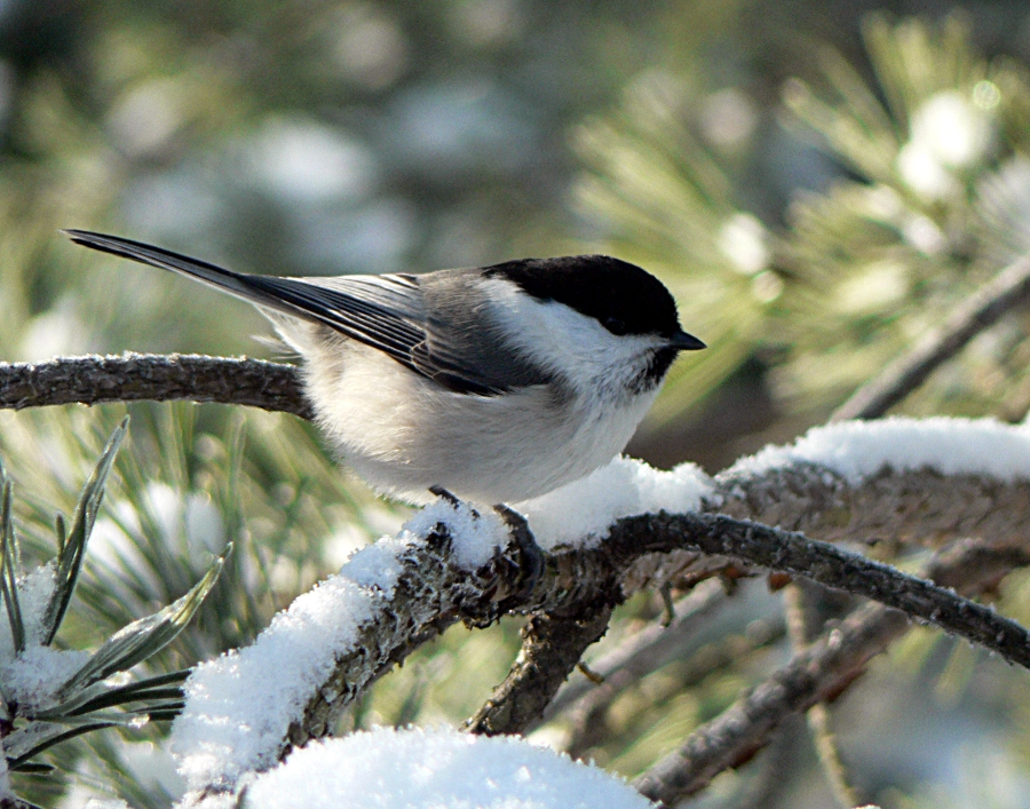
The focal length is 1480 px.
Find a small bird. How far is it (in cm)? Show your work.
Pixel: (468, 363)
Opposite edges: (70, 235), (660, 386)
Size in pixels = sqrt((660 - 70)^2 + (386 - 235)^2) = 609 px
True size ≈ 11.2 cm
Depth = focal length * true size / size in pixels = 1480 * 11.2 / 609 = 27.2 cm
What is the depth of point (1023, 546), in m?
0.254
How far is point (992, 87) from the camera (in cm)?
28.8
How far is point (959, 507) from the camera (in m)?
0.246
